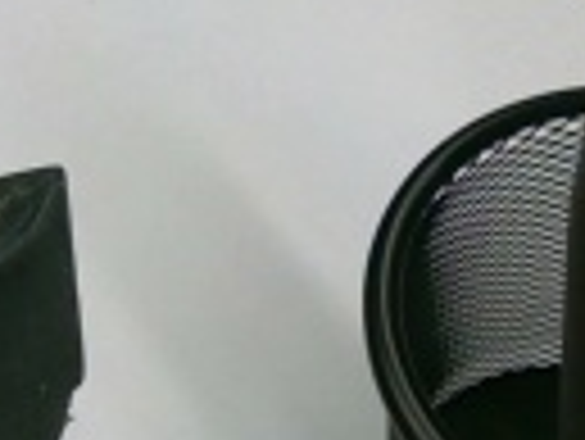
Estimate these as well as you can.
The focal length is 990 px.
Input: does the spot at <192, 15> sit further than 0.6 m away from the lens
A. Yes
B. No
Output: B
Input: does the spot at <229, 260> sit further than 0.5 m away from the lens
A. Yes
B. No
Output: B
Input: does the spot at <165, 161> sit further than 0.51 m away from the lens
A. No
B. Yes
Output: A
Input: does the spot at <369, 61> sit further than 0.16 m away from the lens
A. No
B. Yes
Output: B
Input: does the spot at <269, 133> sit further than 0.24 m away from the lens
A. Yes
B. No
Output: A
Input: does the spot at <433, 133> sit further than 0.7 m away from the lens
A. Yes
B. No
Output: B
